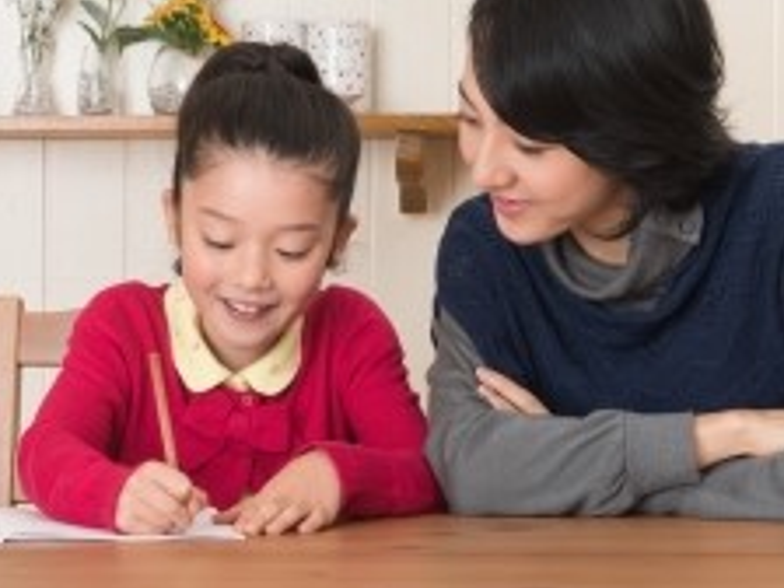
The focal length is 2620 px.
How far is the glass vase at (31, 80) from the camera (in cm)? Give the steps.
Endpoints: (34, 43), (34, 116)
True size: about 9.1 cm
Size in the image = 116 - 43 = 73 px
Depth = focal length * true size / size in the image = 2620 * 9.1 / 73 = 326.6 cm
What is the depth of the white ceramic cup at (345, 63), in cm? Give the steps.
Endpoints: (353, 20), (354, 108)
True size: about 10.9 cm
Size in the image = sqrt((354 - 353)^2 + (108 - 20)^2) = 88 px
Depth = focal length * true size / size in the image = 2620 * 10.9 / 88 = 324.5 cm
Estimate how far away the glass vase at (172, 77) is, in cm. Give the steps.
Endpoints: (184, 51), (153, 114)
True size: about 8.8 cm
Size in the image = sqrt((184 - 153)^2 + (114 - 51)^2) = 70 px
Depth = focal length * true size / size in the image = 2620 * 8.8 / 70 = 329.4 cm
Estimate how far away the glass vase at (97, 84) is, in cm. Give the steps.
Endpoints: (92, 44), (92, 116)
True size: about 9.1 cm
Size in the image = 116 - 44 = 72 px
Depth = focal length * true size / size in the image = 2620 * 9.1 / 72 = 331.1 cm
